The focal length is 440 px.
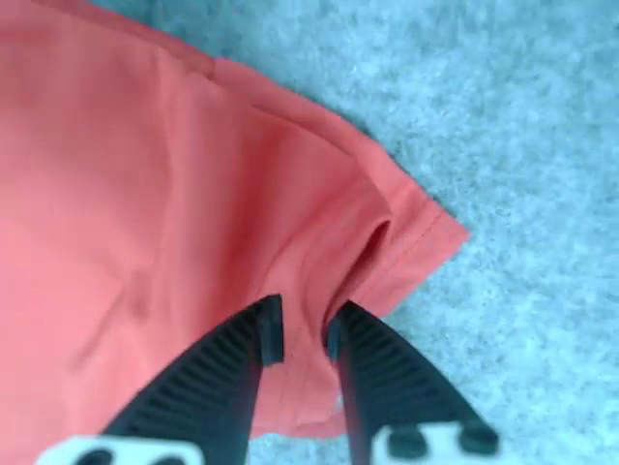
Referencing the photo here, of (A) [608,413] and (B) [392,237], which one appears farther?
(A) [608,413]

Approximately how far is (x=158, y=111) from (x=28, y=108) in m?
0.04

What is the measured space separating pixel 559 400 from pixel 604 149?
0.10 m

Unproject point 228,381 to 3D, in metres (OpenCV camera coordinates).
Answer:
(-0.018, 0.033, 0.098)

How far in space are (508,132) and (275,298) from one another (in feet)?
0.29

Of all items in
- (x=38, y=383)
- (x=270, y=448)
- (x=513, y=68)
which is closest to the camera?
(x=513, y=68)

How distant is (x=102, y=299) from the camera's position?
5.99 inches

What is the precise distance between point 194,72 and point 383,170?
0.06 meters

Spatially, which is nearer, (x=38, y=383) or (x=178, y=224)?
(x=178, y=224)

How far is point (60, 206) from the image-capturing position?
14.1 cm

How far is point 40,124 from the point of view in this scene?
13.3 centimetres

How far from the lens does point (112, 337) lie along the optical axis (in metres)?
0.16

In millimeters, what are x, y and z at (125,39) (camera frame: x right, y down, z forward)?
(-52, -55, 125)

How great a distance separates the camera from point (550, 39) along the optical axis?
0.423 feet

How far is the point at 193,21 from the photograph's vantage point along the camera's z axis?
0.433ft

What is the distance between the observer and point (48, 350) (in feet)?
0.52

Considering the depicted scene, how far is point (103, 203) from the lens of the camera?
0.461 ft

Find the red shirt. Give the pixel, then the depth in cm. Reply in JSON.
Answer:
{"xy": [146, 194], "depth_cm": 13.9}
